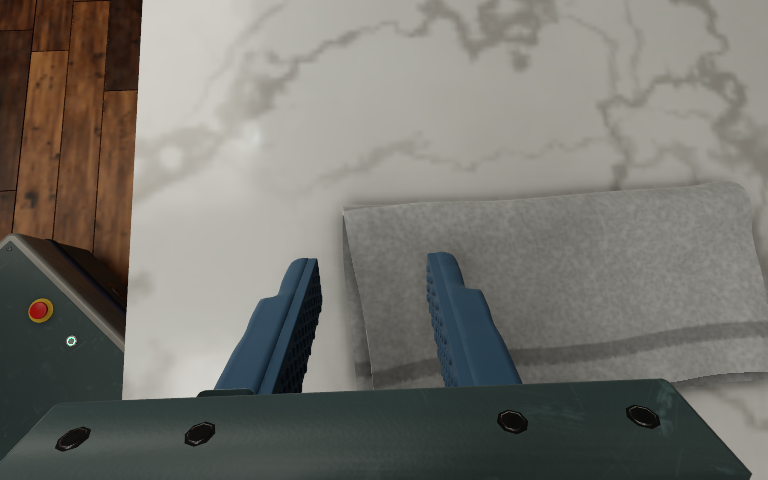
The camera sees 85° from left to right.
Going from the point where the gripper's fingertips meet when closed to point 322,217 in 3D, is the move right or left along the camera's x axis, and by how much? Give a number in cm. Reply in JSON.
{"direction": "left", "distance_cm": 2.8}

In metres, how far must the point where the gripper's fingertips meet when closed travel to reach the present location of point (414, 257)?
0.043

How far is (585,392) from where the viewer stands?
0.072 meters

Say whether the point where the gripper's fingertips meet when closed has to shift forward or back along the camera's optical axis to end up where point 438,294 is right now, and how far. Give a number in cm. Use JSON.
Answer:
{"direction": "back", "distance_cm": 3.3}

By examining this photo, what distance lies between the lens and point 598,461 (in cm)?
6.0

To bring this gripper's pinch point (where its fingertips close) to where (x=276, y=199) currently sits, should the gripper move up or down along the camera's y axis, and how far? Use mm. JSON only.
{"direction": "up", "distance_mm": 36}

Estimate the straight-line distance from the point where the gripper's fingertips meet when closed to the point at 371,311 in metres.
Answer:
0.039

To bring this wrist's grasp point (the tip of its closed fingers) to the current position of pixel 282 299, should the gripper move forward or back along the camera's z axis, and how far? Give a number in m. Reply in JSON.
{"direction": "back", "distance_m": 0.034}

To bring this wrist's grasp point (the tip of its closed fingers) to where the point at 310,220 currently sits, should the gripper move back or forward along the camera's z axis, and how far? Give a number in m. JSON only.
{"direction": "forward", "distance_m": 0.053}

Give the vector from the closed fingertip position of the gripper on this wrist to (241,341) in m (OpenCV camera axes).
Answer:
(-0.034, 0.012, -0.052)

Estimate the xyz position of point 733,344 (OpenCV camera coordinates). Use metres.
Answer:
(0.168, 0.050, 0.200)

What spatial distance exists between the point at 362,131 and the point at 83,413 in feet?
0.598

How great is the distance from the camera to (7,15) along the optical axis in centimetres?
123.7

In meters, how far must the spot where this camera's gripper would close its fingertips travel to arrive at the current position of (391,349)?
0.048

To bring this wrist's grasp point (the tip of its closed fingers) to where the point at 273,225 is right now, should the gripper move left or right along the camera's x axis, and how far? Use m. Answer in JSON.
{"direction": "left", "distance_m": 0.053}

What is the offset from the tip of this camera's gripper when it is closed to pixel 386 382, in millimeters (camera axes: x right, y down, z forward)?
(5, 51, 28)

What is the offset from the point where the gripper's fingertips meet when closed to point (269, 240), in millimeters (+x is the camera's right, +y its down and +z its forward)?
(-55, -15, 50)

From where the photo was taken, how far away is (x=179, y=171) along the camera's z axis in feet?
0.719

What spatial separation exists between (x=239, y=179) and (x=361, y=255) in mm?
79

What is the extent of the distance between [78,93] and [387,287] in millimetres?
1402
